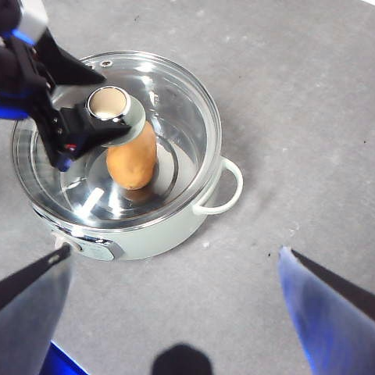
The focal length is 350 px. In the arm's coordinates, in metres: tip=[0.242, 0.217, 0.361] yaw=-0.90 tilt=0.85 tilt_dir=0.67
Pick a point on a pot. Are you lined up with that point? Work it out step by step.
Pot: at (154, 239)
Going straight down, the gripper lands at: (172, 335)
Error right in the picture ~ -0.023 m
Error up in the picture ~ 0.092 m
Picture right, in the arm's axes = (cos(yaw), sin(yaw)) = (cos(-0.90), sin(-0.90)) = (0.622, -0.783)
Picture up, in the arm's axes = (-sin(yaw), cos(yaw)) = (0.783, 0.622)
Move = error right * picture right + error up * picture up = -0.023 * (0.622, -0.783) + 0.092 * (0.783, 0.622) = (0.058, 0.075) m
New position = tip + move = (0.242, 0.217) + (0.058, 0.075) = (0.300, 0.292) m
Distance to move = sqrt(0.058**2 + 0.075**2) = 0.095 m
Lined up (within 0.02 m)? 0.095 >= 0.02, so no
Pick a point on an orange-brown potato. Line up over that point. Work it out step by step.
Orange-brown potato: at (132, 160)
Going straight down, the gripper lands at: (172, 335)
Error right in the picture ~ -0.053 m
Error up in the picture ~ 0.188 m
Picture right, in the arm's axes = (cos(yaw), sin(yaw)) = (cos(-0.90), sin(-0.90)) = (0.622, -0.783)
Picture up, in the arm's axes = (-sin(yaw), cos(yaw)) = (0.783, 0.622)
Move = error right * picture right + error up * picture up = -0.053 * (0.622, -0.783) + 0.188 * (0.783, 0.622) = (0.114, 0.158) m
New position = tip + move = (0.242, 0.217) + (0.114, 0.158) = (0.356, 0.375) m
Distance to move = sqrt(0.114**2 + 0.158**2) = 0.195 m
Lined up to begin with (within 0.02 m)? 0.195 >= 0.02, so no
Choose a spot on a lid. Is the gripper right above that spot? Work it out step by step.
Lid: at (178, 101)
Going straight down, the gripper lands at: (172, 335)
Error right in the picture ~ 0.003 m
Error up in the picture ~ 0.267 m
Picture right, in the arm's axes = (cos(yaw), sin(yaw)) = (cos(-0.90), sin(-0.90)) = (0.622, -0.783)
Picture up, in the arm's axes = (-sin(yaw), cos(yaw)) = (0.783, 0.622)
Move = error right * picture right + error up * picture up = 0.003 * (0.622, -0.783) + 0.267 * (0.783, 0.622) = (0.211, 0.164) m
New position = tip + move = (0.242, 0.217) + (0.211, 0.164) = (0.453, 0.381) m
Distance to move = sqrt(0.211**2 + 0.164**2) = 0.267 m
Lined up (within 0.02 m)? 0.267 >= 0.02, so no
